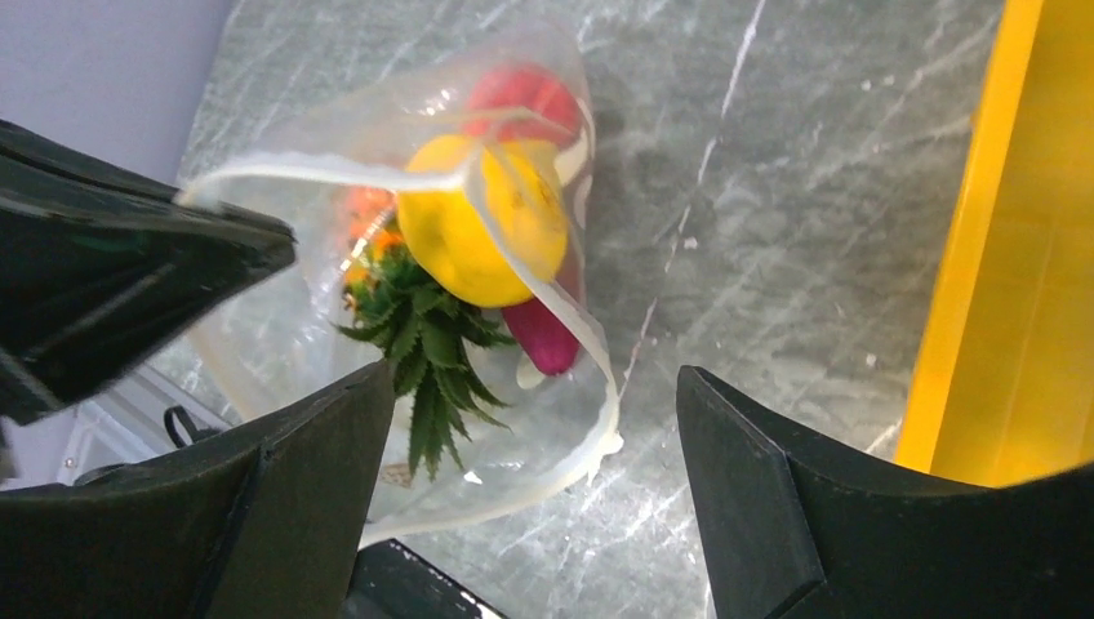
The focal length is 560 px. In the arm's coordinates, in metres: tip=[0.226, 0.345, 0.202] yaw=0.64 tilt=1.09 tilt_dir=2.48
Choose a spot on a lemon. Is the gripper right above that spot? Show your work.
Lemon: pixel (443, 228)
Spot straight below the gripper: (699, 387)
Error right in the image ≈ -0.061 m
Error up in the image ≈ 0.058 m
Image right, in the arm's axes = (cos(yaw), sin(yaw)) = (cos(0.64), sin(0.64)) = (0.802, 0.597)
Image up, in the arm's axes = (-sin(yaw), cos(yaw)) = (-0.597, 0.802)
Move = error right · image right + error up · image up = -0.061 · (0.802, 0.597) + 0.058 · (-0.597, 0.802) = (-0.084, 0.010) m
Target = tip + move = (0.226, 0.345) + (-0.084, 0.010) = (0.142, 0.355) m
Length of the move = √((-0.084)² + 0.010²) = 0.085 m
Lined up (within 0.02 m)? 0.085 ≥ 0.02, so no
